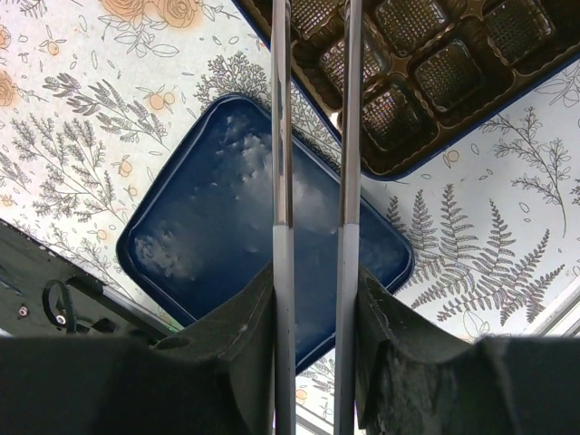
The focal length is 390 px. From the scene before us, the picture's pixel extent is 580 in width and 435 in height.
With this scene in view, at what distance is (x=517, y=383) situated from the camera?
0.030 meters

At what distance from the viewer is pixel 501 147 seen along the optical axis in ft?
0.792

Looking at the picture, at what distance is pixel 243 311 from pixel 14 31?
13.05 inches

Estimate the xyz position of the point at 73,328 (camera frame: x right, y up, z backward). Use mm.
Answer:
(-201, -104, -377)

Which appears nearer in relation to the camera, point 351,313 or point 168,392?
point 168,392

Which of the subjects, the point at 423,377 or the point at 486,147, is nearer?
the point at 423,377

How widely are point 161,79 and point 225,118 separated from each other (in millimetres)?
55

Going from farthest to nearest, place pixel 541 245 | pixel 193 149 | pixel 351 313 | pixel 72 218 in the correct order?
pixel 72 218
pixel 193 149
pixel 541 245
pixel 351 313

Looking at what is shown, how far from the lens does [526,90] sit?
0.599 feet

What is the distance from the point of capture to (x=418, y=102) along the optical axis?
0.235m

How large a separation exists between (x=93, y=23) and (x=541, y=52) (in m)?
0.294

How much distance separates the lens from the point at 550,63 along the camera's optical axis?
17.9 cm

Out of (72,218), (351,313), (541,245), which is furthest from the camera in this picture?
(72,218)

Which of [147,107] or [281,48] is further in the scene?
[147,107]

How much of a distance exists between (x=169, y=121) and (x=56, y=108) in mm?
97

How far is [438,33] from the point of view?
228 mm

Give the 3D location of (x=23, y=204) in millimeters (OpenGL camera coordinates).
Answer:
(-235, 12, -361)

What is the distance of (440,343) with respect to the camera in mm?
71

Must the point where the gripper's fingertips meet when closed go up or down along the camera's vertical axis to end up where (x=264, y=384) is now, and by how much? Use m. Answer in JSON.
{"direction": "down", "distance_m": 0.018}

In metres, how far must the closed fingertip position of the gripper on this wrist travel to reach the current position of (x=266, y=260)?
0.163

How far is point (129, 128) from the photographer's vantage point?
30.9 centimetres

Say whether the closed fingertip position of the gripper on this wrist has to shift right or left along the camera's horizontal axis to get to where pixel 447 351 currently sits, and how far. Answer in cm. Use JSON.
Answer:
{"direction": "right", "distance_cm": 1.7}

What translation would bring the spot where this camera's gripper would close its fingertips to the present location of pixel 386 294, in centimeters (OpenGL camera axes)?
(1.6, -0.1, 4.3)

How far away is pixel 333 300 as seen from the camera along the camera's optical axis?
30.4 cm

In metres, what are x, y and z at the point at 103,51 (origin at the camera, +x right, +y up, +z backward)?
(-0.135, 0.121, -0.294)

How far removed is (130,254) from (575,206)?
340mm

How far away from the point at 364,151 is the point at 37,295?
1.115 ft
